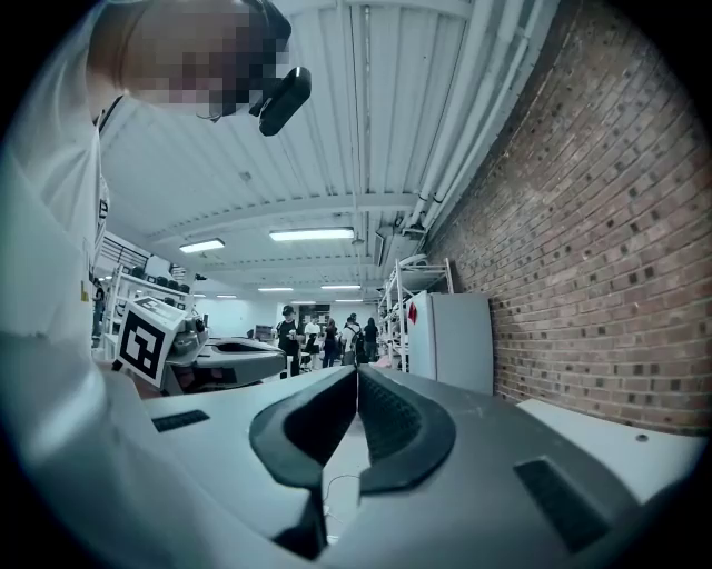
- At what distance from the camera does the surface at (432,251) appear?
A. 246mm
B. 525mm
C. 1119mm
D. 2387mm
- D
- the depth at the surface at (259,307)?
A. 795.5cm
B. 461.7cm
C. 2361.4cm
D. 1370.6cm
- B
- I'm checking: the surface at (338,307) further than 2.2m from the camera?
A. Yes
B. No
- A
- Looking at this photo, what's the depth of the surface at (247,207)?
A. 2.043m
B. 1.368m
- A
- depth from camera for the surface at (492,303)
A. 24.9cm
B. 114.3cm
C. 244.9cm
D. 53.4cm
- B
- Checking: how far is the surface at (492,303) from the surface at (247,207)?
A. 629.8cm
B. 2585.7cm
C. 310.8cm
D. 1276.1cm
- C
